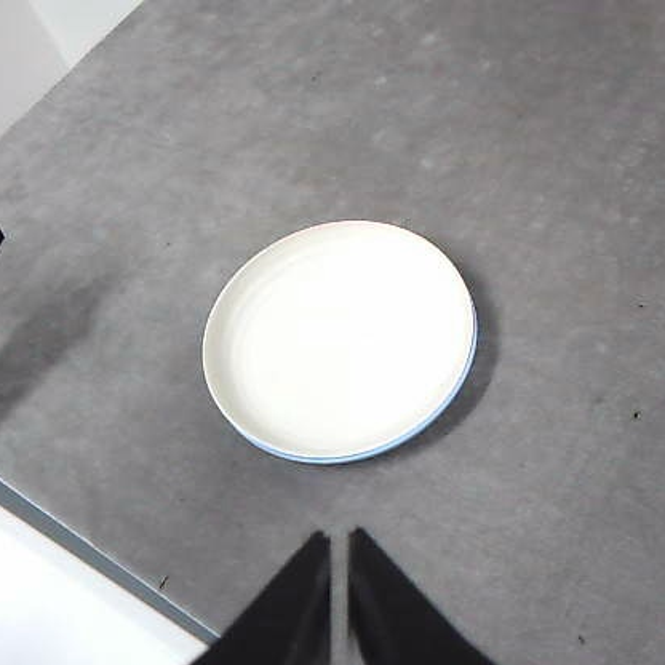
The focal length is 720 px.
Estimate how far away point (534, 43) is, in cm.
67.9
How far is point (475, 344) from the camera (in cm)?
50.7
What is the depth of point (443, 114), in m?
0.660
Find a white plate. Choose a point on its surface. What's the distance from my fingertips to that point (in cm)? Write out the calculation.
Where the fingertips would meet: at (341, 554), depth ≈ 12.3 cm
White plate: at (339, 342), depth ≈ 54.1 cm
Ahead = object depth − fingertip depth = 54.1 − 12.3 = 41.8 cm
Right of the fingertips ≈ 0.2 cm
Down from the fingertips ≈ -5.9 cm
Total distance = √(ahead² + right² + down²) = √(41.8² + 0.2² + (-5.9)²) = 42.2 cm
